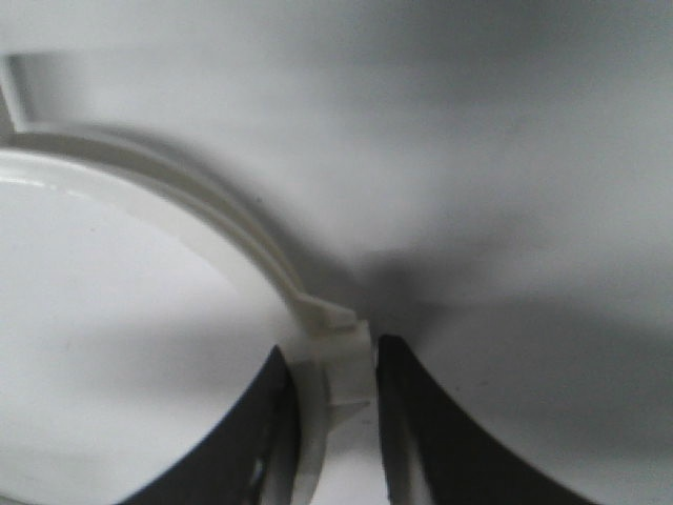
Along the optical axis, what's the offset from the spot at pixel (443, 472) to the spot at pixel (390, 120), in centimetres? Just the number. 4.2
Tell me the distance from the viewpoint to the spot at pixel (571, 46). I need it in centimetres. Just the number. 10.1
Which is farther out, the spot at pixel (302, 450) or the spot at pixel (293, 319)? spot at pixel (293, 319)
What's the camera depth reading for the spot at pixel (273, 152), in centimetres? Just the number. 11.2
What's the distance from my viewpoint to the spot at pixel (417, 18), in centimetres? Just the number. 10.1
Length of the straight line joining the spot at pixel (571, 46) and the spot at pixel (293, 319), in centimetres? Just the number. 7.8
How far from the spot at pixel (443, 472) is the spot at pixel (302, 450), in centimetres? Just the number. 1.9
